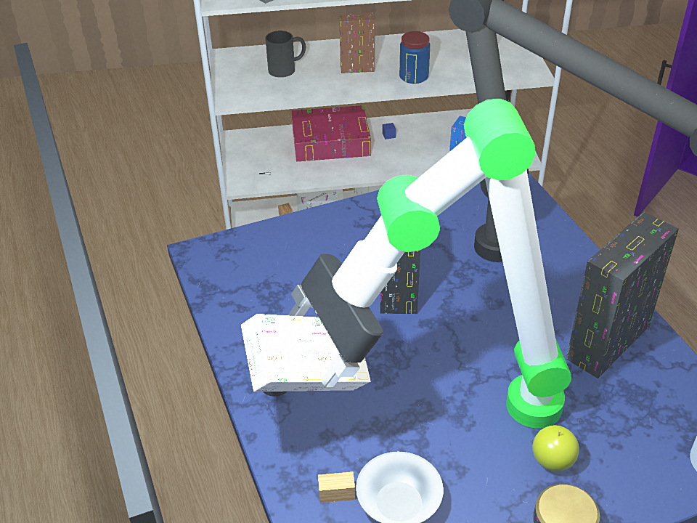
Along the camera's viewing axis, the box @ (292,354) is 3.8ft out.
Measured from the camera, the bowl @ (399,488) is 4.2ft away.
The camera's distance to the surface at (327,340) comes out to 4.0ft.
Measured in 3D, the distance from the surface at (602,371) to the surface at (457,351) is 0.8ft.
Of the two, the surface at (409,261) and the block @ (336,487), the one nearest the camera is the block @ (336,487).
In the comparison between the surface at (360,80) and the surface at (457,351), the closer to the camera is the surface at (457,351).
